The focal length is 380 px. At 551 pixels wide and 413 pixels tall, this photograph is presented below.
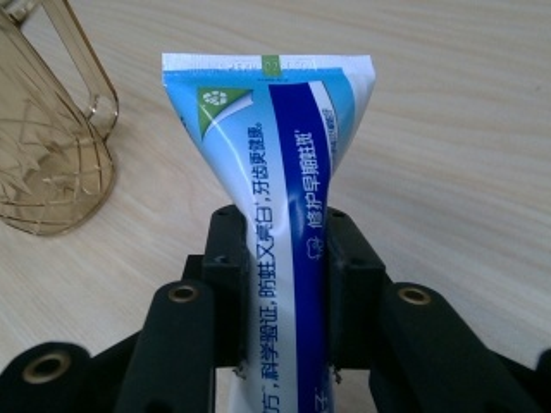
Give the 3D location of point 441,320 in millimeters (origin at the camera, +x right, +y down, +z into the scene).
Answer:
(27, 19, 65)

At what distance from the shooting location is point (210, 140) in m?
0.083

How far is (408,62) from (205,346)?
215 millimetres

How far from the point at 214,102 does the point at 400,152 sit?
5.28 inches

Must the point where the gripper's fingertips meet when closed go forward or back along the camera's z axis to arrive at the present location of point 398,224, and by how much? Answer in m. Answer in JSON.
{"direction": "forward", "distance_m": 0.063}

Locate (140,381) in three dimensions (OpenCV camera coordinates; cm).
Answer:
(-1.8, 2.3, 4.8)

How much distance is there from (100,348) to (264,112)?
14.4cm

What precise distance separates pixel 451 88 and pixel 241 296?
18.5 centimetres

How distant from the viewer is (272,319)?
3.14 inches

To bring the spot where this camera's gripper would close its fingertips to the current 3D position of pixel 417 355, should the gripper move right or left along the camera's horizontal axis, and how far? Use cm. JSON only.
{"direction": "right", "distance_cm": 2.3}

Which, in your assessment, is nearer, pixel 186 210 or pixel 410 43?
pixel 186 210

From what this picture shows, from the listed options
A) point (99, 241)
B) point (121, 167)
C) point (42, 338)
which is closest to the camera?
point (42, 338)

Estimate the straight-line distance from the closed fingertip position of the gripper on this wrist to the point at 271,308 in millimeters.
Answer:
36

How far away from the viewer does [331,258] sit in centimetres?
8.1

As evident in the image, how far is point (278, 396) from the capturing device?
79 millimetres

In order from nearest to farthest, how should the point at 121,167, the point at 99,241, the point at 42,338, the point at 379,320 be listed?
the point at 379,320, the point at 42,338, the point at 99,241, the point at 121,167

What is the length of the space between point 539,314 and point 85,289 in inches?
7.81

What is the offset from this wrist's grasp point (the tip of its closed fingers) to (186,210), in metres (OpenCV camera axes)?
(-0.046, -0.004, 0.084)

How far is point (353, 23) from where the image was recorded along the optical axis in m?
0.247

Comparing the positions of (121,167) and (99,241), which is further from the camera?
(121,167)

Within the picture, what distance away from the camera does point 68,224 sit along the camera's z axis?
19.9 centimetres

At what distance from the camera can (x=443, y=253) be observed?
166 mm

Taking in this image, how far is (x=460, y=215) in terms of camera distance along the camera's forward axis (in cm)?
17.3

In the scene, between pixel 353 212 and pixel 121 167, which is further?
pixel 121 167

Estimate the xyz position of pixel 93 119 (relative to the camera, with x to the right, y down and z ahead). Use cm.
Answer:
(-11.5, -5.5, 22.7)

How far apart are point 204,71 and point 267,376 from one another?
2.74 inches

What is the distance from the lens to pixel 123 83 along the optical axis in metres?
0.257
